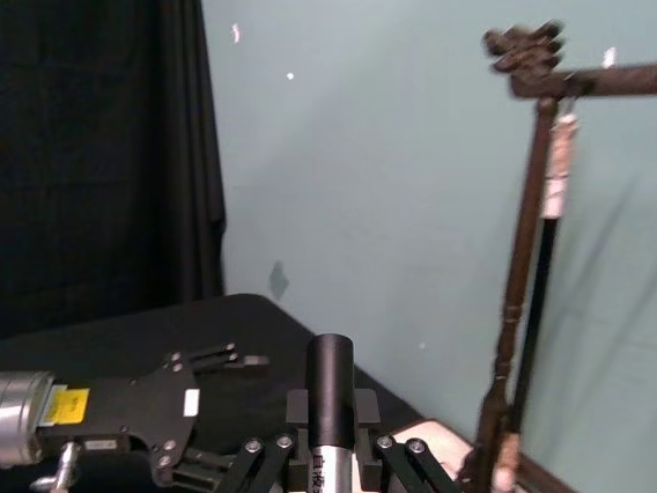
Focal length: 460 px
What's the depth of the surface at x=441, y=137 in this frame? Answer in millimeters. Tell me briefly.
The distance from the camera to the surface at x=441, y=137 is 458 mm.
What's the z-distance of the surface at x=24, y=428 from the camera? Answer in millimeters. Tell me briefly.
The surface at x=24, y=428 appears at a camera distance of 264 mm.
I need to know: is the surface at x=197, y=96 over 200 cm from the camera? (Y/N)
N
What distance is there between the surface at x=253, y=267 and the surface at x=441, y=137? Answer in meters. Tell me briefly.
The 3D distance between the surface at x=253, y=267 and the surface at x=441, y=137 comes to 0.502 m.
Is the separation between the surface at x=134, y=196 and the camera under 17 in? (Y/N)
N
